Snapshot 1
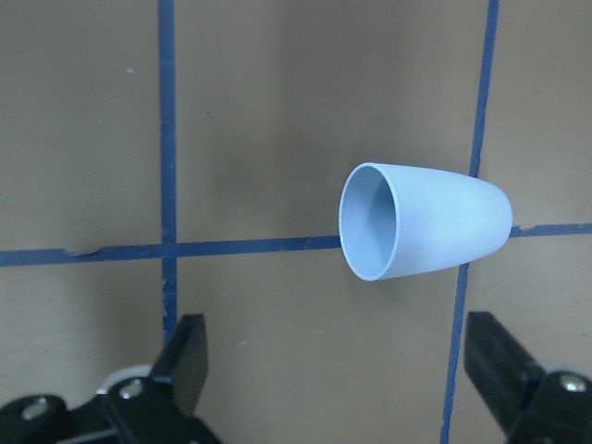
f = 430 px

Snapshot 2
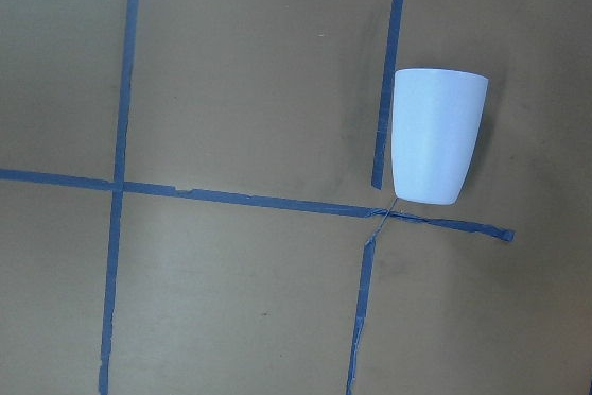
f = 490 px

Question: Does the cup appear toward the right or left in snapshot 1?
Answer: Right

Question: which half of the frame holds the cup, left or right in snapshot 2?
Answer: Right

